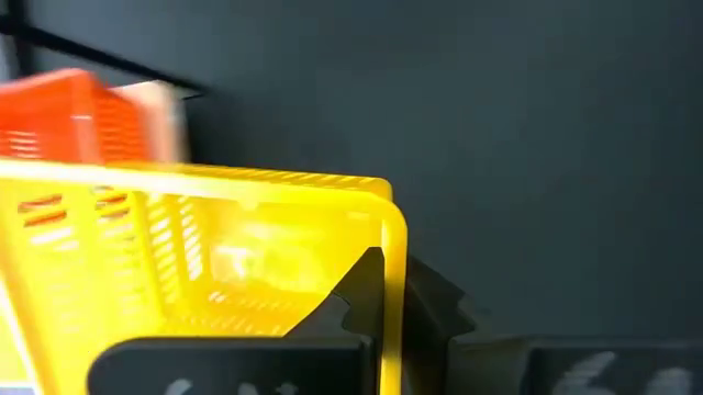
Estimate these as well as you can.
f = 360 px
<question>How far is the yellow basket at (394,235) from where the picture was taken, in mm? A rough figure will do.</question>
<answer>82 mm</answer>
<question>How far is the yellow basket at (394,235) located from the spot at (380,96), in mm? A rough figure will do.</question>
<answer>251 mm</answer>
<question>In terms of distance from the camera, does the spot at (613,46) exceed the spot at (149,32)?</question>
<answer>nope</answer>
<question>hey which is further back, the spot at (249,99) or the spot at (577,269)</question>
<answer>the spot at (249,99)</answer>
<question>Estimate depth: the spot at (380,96). (Unit: mm) A rough figure will do.</question>
<answer>312 mm</answer>
<question>Give the depth of the spot at (476,206) relative to the camera. (Unit: mm) A rough figure will do.</question>
<answer>301 mm</answer>
<question>What distance separates the spot at (443,229) from the camera, in mm? A rough figure will do.</question>
<answer>309 mm</answer>
